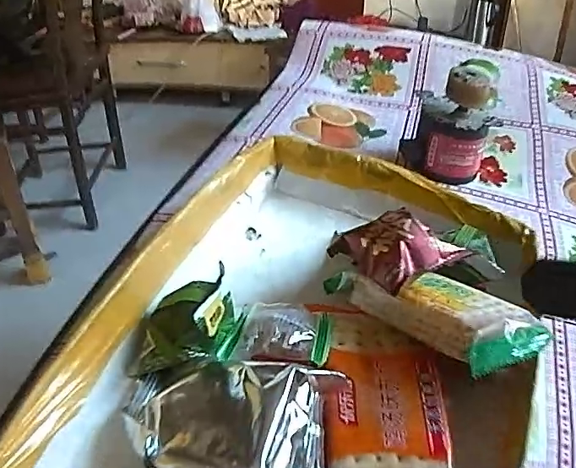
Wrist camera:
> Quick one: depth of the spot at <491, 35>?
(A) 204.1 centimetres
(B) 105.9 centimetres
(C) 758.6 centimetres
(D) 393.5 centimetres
A
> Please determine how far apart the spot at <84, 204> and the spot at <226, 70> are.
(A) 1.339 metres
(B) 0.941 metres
B
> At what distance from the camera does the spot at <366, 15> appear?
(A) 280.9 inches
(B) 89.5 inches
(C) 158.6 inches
B
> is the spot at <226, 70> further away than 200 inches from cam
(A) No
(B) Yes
A
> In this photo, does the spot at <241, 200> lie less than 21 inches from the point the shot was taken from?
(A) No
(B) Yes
B
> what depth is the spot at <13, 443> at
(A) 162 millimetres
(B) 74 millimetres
A
